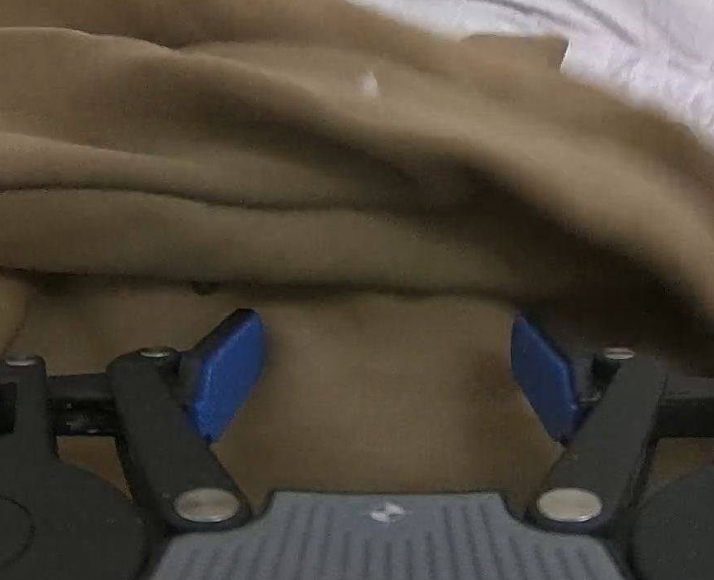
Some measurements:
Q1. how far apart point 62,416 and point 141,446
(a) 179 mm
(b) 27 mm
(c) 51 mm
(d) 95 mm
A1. (b) 27 mm

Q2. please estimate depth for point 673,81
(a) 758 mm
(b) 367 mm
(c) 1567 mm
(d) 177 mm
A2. (a) 758 mm

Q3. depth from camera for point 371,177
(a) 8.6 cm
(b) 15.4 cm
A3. (b) 15.4 cm

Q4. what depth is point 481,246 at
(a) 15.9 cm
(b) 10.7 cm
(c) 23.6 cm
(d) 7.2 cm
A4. (a) 15.9 cm

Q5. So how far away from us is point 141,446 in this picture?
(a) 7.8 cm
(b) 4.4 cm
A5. (a) 7.8 cm

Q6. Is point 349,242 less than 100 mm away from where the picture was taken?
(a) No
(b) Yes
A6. (a) No

